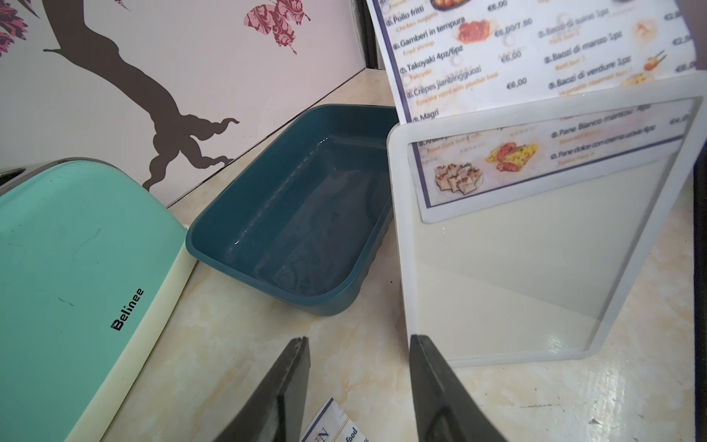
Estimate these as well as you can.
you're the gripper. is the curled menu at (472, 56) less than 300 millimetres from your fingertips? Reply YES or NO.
YES
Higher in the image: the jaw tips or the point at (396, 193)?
In the image, the point at (396, 193) appears higher than the jaw tips.
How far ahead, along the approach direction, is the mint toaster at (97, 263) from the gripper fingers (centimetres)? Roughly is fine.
Along the gripper's pointing direction, the mint toaster at (97, 263) lies ahead of the fingertips by 14 centimetres.
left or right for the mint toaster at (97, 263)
To reach the mint toaster at (97, 263), the hand has to go left.
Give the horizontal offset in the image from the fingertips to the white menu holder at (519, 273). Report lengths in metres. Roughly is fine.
The left/right gap between the gripper fingers and the white menu holder at (519, 273) measures 0.11 metres to the right.
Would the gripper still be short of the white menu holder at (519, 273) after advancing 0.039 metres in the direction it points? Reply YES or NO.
YES
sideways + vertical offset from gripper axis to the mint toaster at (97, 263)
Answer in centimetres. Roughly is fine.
To line the gripper up with the mint toaster at (97, 263) in its own frame, it should move 27 centimetres to the left and 7 centimetres down.
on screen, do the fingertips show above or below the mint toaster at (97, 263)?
The fingertips appear below the mint toaster at (97, 263) in the image.
